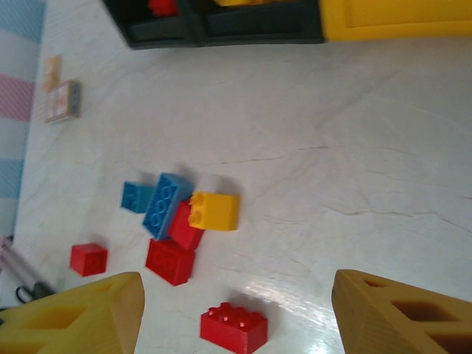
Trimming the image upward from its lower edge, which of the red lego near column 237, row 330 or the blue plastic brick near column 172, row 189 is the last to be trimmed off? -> the blue plastic brick
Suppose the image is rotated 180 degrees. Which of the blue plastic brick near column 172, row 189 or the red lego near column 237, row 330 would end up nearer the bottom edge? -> the blue plastic brick
